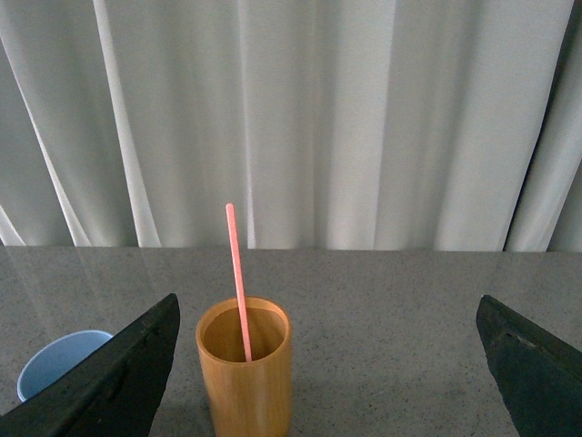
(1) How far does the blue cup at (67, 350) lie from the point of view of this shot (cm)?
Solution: approximately 33.6 cm
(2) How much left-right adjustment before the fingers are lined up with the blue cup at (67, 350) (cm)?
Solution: left 21.8 cm
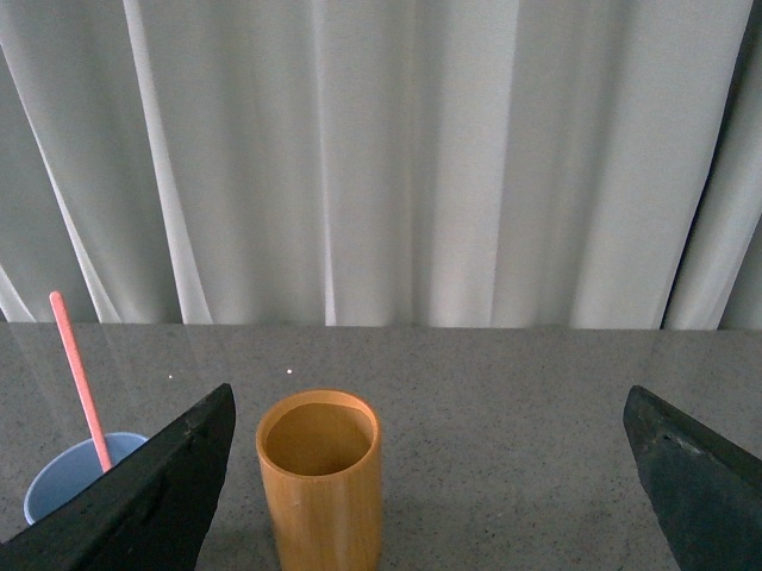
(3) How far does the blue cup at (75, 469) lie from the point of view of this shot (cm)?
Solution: approximately 33.3 cm
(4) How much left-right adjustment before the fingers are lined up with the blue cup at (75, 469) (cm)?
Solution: left 22.6 cm
